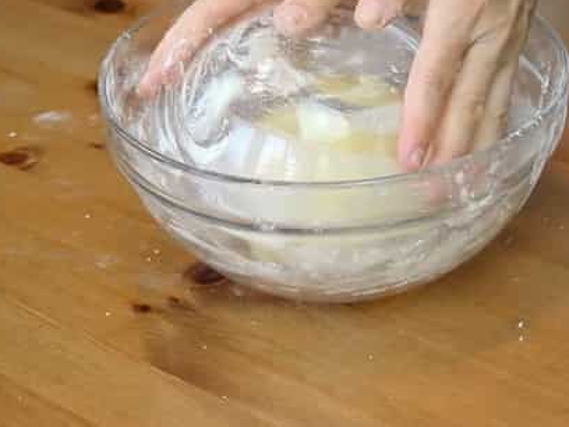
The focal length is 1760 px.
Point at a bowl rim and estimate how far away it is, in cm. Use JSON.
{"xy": [357, 182], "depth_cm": 86.1}
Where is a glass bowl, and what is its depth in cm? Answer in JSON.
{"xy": [340, 214], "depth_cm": 87.5}
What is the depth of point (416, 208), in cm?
88.4
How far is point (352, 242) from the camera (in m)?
0.89
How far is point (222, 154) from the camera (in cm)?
94.9
